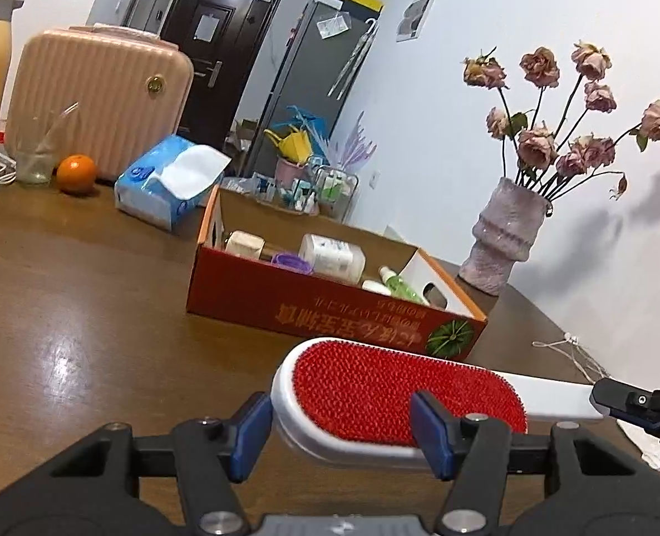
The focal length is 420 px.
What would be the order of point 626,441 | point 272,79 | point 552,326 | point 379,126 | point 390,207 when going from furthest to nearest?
point 272,79, point 379,126, point 390,207, point 552,326, point 626,441

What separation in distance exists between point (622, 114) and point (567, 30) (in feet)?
1.409

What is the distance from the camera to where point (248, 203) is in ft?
1.862

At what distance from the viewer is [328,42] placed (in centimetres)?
287.8

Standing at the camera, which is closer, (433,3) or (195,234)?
(195,234)

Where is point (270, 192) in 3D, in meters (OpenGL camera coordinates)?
(-0.431, 0.550, -2.973)

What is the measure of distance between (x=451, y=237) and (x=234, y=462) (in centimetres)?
138.6

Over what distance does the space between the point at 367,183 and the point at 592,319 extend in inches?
63.59

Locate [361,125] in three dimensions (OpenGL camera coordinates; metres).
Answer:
(0.201, 0.922, -2.576)

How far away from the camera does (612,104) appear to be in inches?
21.67

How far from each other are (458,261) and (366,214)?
2.928 ft

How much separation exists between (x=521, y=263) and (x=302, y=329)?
2.715ft

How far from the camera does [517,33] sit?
48.50 inches

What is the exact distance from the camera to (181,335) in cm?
34.4

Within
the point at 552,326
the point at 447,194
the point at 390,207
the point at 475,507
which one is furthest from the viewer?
the point at 390,207

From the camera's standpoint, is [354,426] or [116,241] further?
[116,241]

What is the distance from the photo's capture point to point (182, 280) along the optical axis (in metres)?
0.431

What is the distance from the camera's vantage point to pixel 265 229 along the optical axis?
1.929 ft

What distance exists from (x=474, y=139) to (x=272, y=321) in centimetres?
125.4

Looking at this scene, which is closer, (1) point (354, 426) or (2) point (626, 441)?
(1) point (354, 426)

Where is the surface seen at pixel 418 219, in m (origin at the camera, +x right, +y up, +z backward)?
(0.353, 0.196, -1.641)

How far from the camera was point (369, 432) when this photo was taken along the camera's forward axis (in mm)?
134

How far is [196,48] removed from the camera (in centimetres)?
416.3
